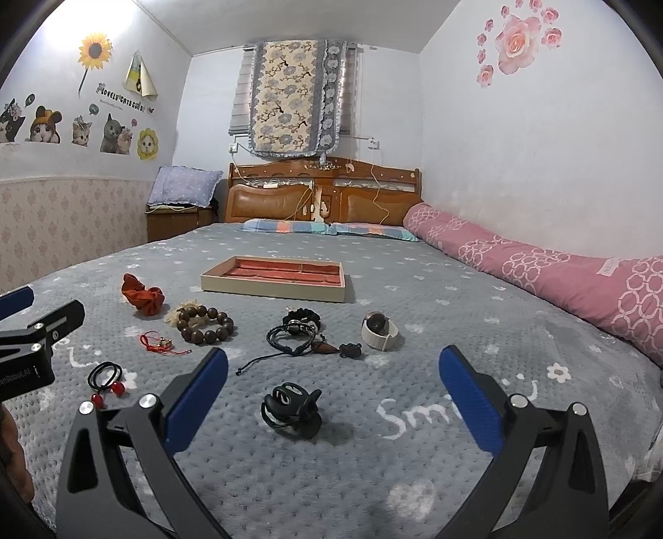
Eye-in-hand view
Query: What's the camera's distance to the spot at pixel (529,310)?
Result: approximately 50.3 centimetres
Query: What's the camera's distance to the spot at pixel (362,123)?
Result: approximately 213.5 centimetres
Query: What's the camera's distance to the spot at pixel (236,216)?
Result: approximately 211.4 centimetres
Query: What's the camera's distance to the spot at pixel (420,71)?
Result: approximately 198.5 centimetres
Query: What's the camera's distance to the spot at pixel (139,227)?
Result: approximately 176.8 centimetres
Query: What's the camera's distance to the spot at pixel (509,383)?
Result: approximately 25.2 centimetres
